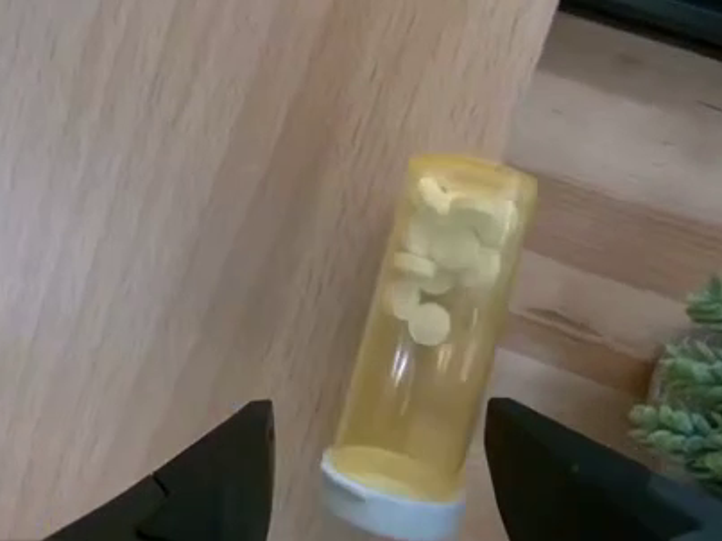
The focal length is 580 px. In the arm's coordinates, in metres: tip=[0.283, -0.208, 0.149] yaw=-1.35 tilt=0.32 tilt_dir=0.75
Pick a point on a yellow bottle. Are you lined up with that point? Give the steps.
Yellow bottle: at (432, 341)
Spot straight below the gripper: (390, 420)
Gap right in the picture ≈ 0.008 m
Gap up in the picture ≈ 0.016 m
Picture right, in the arm's axes = (cos(yaw), sin(yaw)) = (cos(-1.35), sin(-1.35)) = (0.219, -0.976)
Picture up, in the arm's axes = (-sin(yaw), cos(yaw)) = (0.976, 0.219)
Move = gap right * picture right + gap up * picture up = 0.008 * (0.219, -0.976) + 0.016 * (0.976, 0.219) = (0.017, -0.004) m
Target = tip + move = (0.283, -0.208) + (0.017, -0.004) = (0.300, -0.212) m
Distance to move = sqrt(0.017^2 + (-0.004)^2) = 0.017 m
Lined up (within 0.02 m)? 0.017 < 0.02, so yes
